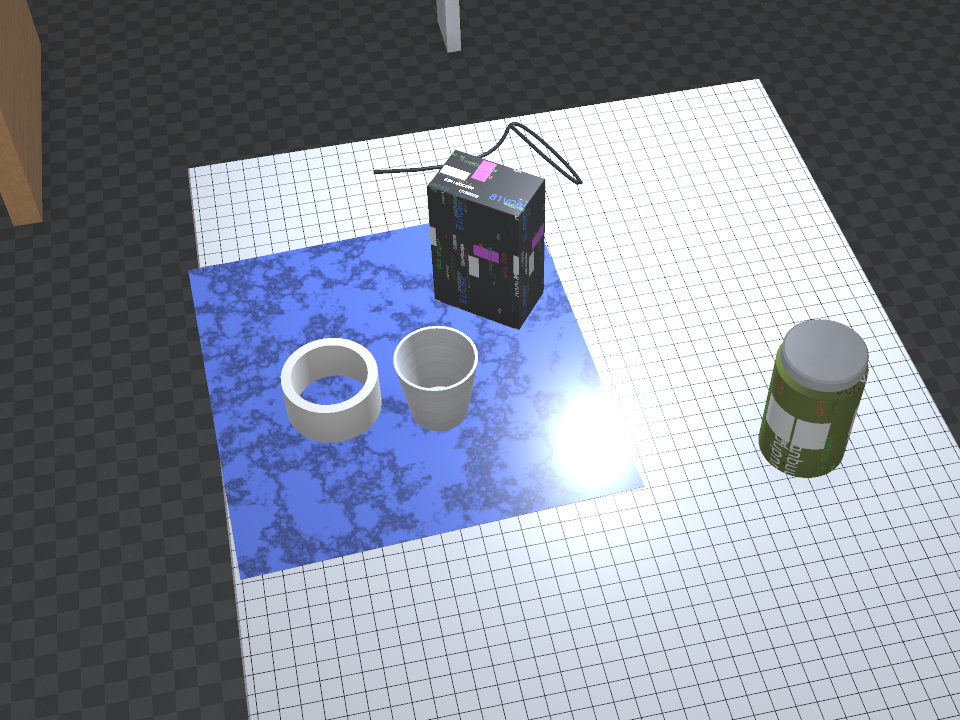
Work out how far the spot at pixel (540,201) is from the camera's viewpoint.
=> 1.37 m
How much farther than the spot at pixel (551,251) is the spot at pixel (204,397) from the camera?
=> 1.07 m
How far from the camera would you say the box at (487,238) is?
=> 1.37 m
